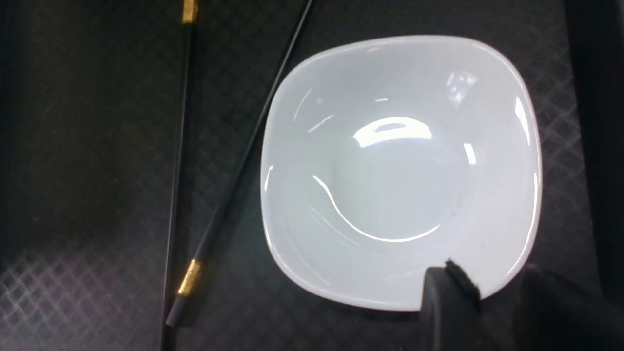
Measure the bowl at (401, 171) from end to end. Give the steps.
True size ≈ 12.9 cm
Edge pixels: (261, 173), (541, 173)
Size in the image = 541 - 261 = 280 px
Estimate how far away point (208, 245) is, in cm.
25.2
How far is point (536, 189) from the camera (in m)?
0.189
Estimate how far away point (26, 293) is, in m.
0.277
